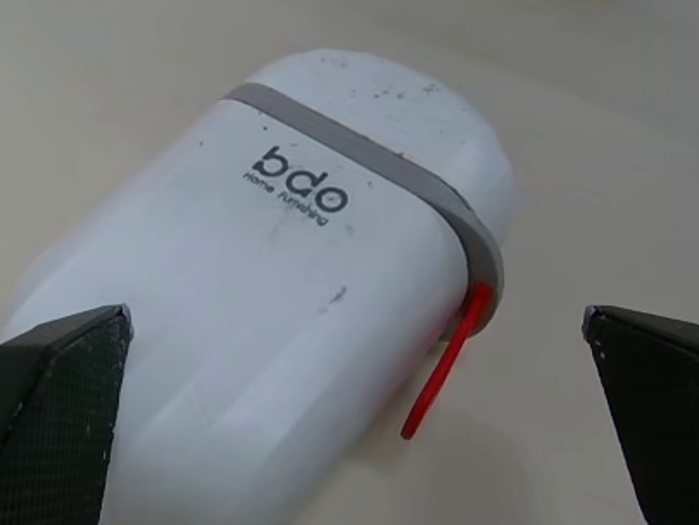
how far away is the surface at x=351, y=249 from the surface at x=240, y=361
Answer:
1.1 in
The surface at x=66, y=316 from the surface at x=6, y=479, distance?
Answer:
1.5 in
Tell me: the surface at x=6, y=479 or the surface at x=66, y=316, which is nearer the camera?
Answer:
the surface at x=6, y=479
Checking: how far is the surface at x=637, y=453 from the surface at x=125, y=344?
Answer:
2.8 in
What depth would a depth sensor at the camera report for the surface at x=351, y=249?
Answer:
4.5 in
